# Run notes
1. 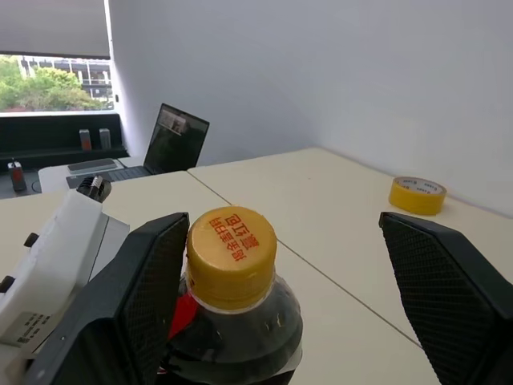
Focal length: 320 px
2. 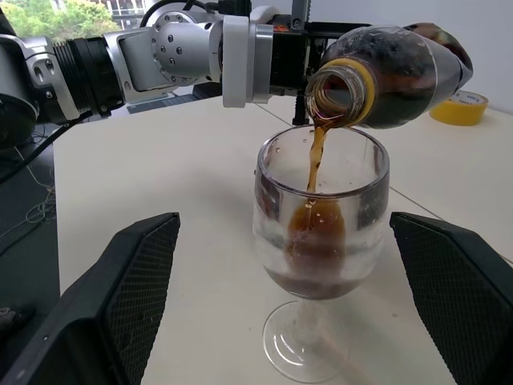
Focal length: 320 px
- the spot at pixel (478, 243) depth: 3 inches.
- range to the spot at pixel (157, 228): 3 inches.
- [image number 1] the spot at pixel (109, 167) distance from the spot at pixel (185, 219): 37 inches.
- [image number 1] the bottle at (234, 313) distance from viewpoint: 4 inches.
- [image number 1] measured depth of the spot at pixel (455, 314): 3 inches.
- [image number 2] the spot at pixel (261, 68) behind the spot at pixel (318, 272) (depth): 2 inches.
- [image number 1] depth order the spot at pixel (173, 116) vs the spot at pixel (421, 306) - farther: The spot at pixel (173, 116).
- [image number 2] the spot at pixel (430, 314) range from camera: 3 inches.
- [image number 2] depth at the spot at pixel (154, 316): 3 inches.
